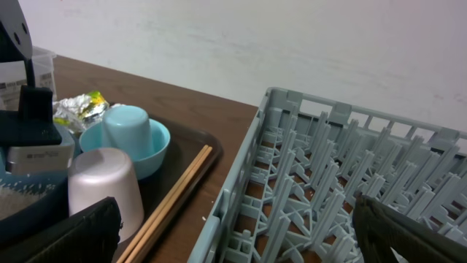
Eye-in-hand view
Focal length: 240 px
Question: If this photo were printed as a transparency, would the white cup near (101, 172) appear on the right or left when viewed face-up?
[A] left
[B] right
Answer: [A]

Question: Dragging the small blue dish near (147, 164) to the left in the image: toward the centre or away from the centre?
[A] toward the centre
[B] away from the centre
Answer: [B]

